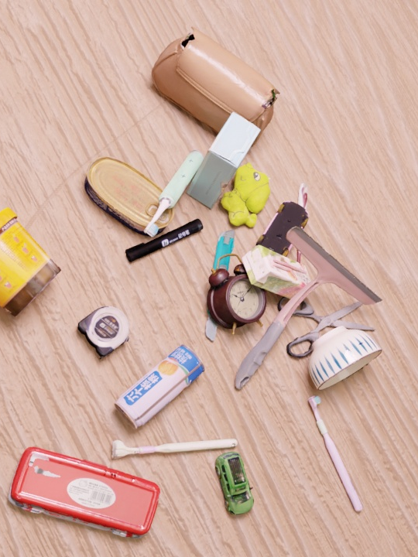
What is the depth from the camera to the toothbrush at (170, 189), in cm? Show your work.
Edges: (197, 150), (147, 235)
Actual size parallel to the image plane ≈ 14.9 cm
Size in pixels = √((197 - 147)² + (235 - 150)²) = 99 px
Focal length ≈ 710 px
Distance from the camera = focal length · actual size / size in pixels = 710 · 14.9 / 99 = 106.9 cm
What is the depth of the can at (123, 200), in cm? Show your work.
Edges: (89, 167), (168, 224)
Actual size parallel to the image plane ≈ 15.0 cm
Size in pixels = √((168 - 89)² + (224 - 167)²) = 97 px
Distance from the camera = focal length · actual size / size in pixels = 710 · 15.0 / 97 = 109.8 cm
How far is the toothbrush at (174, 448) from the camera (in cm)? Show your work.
Edges: (111, 449), (235, 447)
Actual size parallel to the image plane ≈ 18.1 cm
Size in pixels = √((235 - 111)² + (449 - 447)²) = 124 px
Distance from the camera = focal length · actual size / size in pixels = 710 · 18.1 / 124 = 103.6 cm
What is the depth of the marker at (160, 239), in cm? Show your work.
Edges: (126, 257), (202, 223)
Actual size parallel to the image plane ≈ 13.0 cm
Size in pixels = √((202 - 126)² + (257 - 223)²) = 83 px
Distance from the camera = focal length · actual size / size in pixels = 710 · 13.0 / 83 = 111.2 cm
